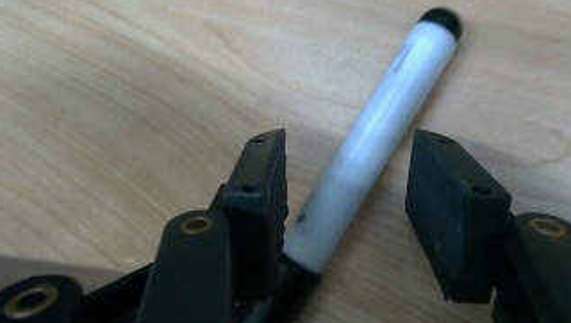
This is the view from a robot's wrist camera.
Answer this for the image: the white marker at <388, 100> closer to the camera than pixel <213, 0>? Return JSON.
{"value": true}
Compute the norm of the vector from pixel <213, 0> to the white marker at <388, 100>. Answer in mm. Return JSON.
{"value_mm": 97}
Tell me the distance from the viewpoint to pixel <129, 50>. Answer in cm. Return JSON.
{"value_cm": 17.5}
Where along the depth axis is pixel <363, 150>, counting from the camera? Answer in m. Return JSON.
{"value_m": 0.111}
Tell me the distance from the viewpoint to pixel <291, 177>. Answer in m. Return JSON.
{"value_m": 0.131}
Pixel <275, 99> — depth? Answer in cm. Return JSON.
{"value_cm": 14.2}
